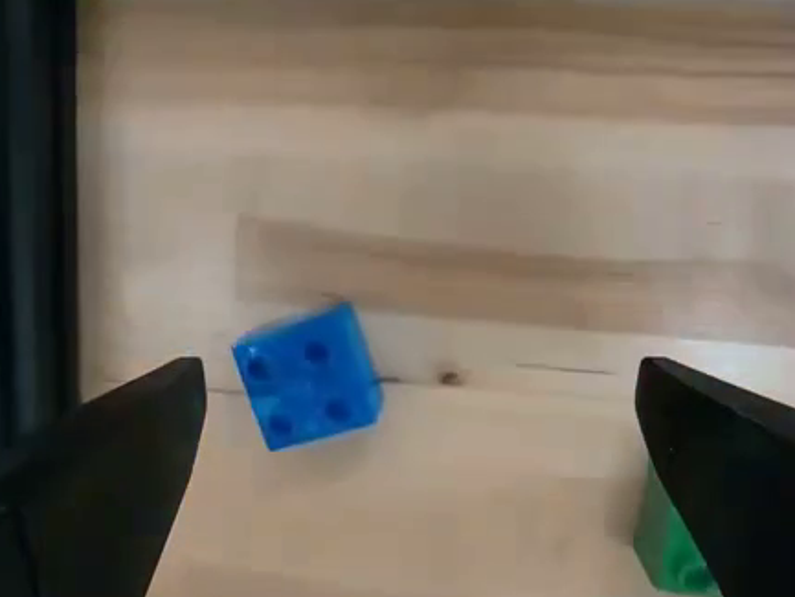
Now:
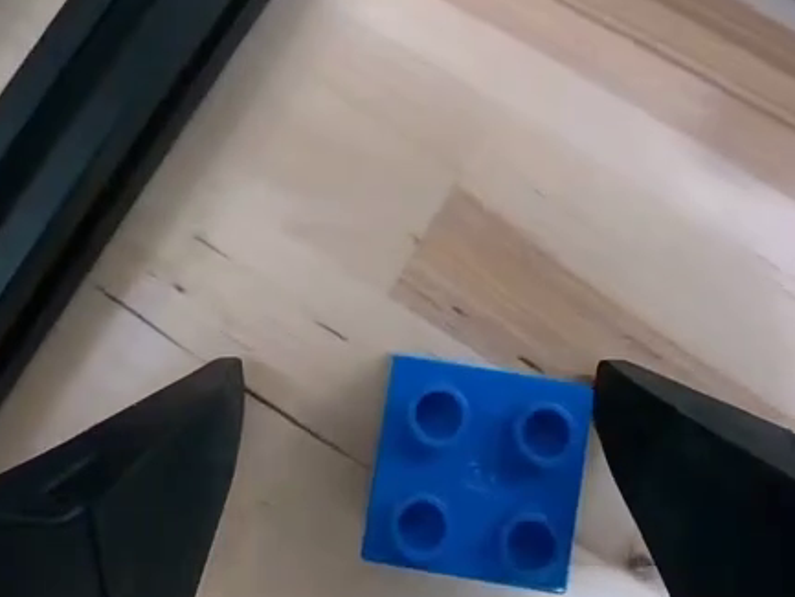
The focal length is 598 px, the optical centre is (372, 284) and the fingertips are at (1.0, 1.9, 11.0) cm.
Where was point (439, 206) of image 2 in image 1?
[235, 233]
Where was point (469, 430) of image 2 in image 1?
[278, 369]
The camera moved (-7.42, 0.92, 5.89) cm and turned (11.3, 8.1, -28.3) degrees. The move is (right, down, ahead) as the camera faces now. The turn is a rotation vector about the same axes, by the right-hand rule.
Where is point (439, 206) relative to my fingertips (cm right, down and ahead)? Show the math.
Same point in image 1: (235, 233)
Lens distortion: small
Corrected for the turn = (235, 233) rotated by (-11.3, -8.1, 28.3) degrees = (161, 265)
Disparity in x = 161 - 439 = -278 px
Pixels from centre = 161 - 372 = -211 px
Depth = (focal length · move right - pixels from centre · move ahead) / disparity = (598 · (-7.42) - (-211) · 5.89) / (-278) = (-4437.16 - (-1242.79)) / (-278) = -3194.37 / (-278) = 11.5 cm
Right of the camera = (x - centre x) · depth / focal length = (439 - 372) · 11.5 / 598 = 1.3 cm
Down from the camera = (y - centre y) · depth / focal length = (206 - 284) · 11.5 / 598 = -1.5 cm
From the fingertips = (right, down, depth) - fingertips = (1.3, -1.5, 11.5) - (1.0, 1.9, 11.0) = (0.3, -3.4, 0.5) cm
If I closed now, would that point be between the fingertips? no
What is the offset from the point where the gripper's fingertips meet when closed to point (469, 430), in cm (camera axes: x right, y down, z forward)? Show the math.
Same point in image 1: (278, 369)
Lens distortion: small
Corrected for the turn = (278, 369) rotated by (-11.3, -8.1, 28.3) degrees = (124, 413)
Disparity in x = 124 - 469 = -345 px
Pixels from centre = 124 - 372 = -248 px
Depth = (focal length · move right - pixels from centre · move ahead) / disparity = (598 · (-7.42) - (-248) · 5.89) / (-345) = (-4437.16 - (-1460.72)) / (-345) = -2976.44 / (-345) = 8.6 cm
Right of the camera = (x - centre x) · depth / focal length = (469 - 372) · 8.6 / 598 = 1.4 cm
Down from the camera = (y - centre y) · depth / focal length = (430 - 284) · 8.6 / 598 = 2.1 cm
From the fingertips = (right, down, depth) - fingertips = (1.4, 2.1, 8.6) - (1.0, 1.9, 11.0) = (0.4, 0.2, -2.4) cm
If I closed now, would that point be between the fingertips? yes
